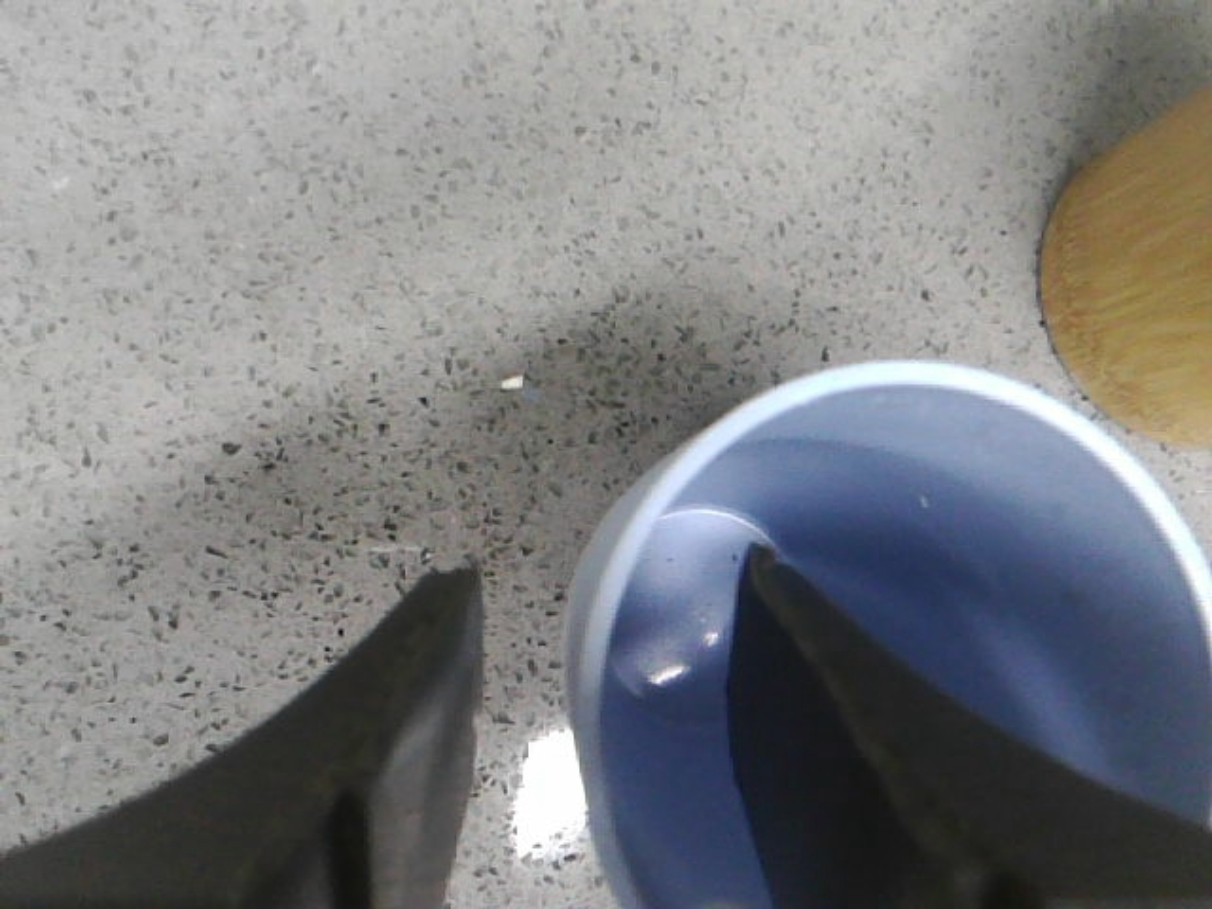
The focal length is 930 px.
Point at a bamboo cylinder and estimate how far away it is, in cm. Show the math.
Pixel: (1125, 256)
Edge pixels: (1125, 141), (1125, 423)
Apparent size = 423 - 141 = 282 px
Real size ≈ 6.4 cm
Depth = focal length · real size / apparent size = 930 · 6.4 / 282 = 21.1 cm
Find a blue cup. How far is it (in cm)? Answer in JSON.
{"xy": [1004, 548], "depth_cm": 13.5}
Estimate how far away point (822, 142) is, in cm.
22.4
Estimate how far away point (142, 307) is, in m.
0.199
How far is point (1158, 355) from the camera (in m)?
0.197
